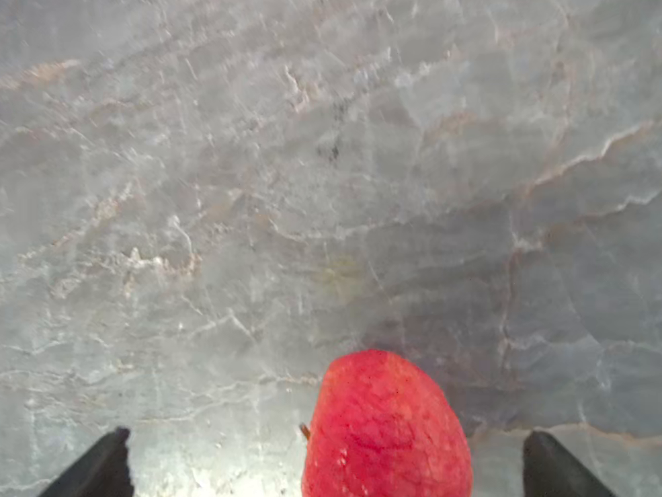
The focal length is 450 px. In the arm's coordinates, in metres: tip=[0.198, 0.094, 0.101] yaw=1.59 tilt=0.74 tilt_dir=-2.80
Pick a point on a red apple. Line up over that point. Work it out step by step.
Red apple: at (387, 463)
Going straight down, the gripper lands at: (358, 414)
Offset right in the picture ≈ 0.009 m
Offset up in the picture ≈ -0.011 m
Picture right, in the arm's axes = (cos(yaw), sin(yaw)) = (cos(1.59), sin(1.59)) = (-0.019, 1.000)
Picture up, in the arm's axes = (-sin(yaw), cos(yaw)) = (-1.000, -0.019)
Move = offset right · picture right + offset up · picture up = 0.009 · (-0.019, 1.000) + (-0.011) · (-1.000, -0.019) = (0.011, 0.009) m
New position = tip + move = (0.198, 0.094) + (0.011, 0.009) = (0.209, 0.103) m
Distance to move = √(0.011² + 0.009²) = 0.014 m
Lined up before the move (within 0.02 m)? 0.014 < 0.02, so yes
